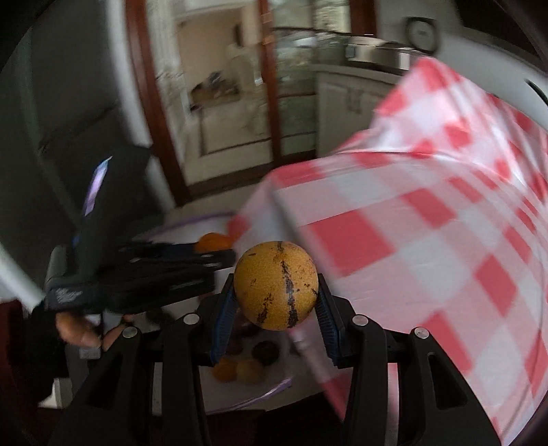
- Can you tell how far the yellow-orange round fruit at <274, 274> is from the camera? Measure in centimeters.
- The depth is 9.4 centimetres.
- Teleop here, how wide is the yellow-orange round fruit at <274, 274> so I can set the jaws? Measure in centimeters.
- I'd say 4.1 centimetres.
